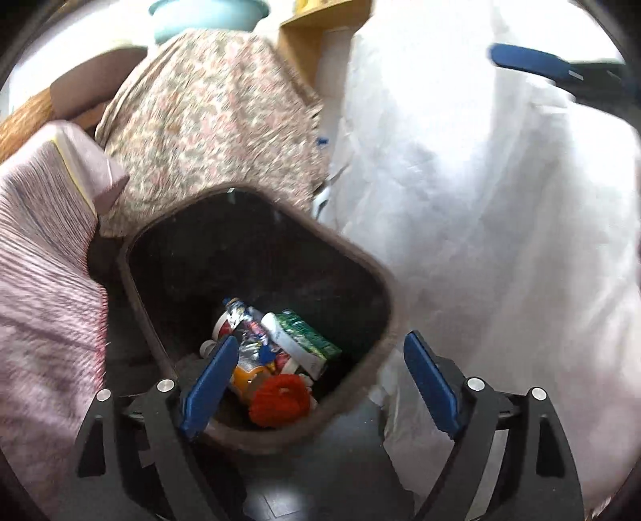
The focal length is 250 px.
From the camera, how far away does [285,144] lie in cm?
57.4

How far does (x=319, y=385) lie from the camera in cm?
37.6

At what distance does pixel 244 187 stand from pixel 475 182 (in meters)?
0.302

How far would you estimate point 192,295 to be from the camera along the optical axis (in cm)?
36.7

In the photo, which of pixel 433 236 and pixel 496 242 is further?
pixel 433 236

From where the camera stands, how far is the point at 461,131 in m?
0.221

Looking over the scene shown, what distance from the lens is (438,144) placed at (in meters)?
0.250

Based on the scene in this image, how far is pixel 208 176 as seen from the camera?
0.521 meters

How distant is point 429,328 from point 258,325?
28.0 centimetres

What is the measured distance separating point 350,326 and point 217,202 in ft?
0.846

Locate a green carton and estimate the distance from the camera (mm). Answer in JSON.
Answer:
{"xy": [311, 341], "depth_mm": 390}

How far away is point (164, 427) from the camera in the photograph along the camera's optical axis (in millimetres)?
49

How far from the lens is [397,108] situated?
10.53 inches

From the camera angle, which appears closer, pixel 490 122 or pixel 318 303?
pixel 490 122

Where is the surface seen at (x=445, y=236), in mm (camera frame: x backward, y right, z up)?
(-293, 164, 41)

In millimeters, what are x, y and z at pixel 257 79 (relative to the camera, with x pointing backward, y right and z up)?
(-429, -146, 430)

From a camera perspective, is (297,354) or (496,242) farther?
(297,354)

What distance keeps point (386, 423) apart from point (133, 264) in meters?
0.665

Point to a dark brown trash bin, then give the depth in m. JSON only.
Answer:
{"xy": [373, 277], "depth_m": 0.253}

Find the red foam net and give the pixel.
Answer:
[281,399]
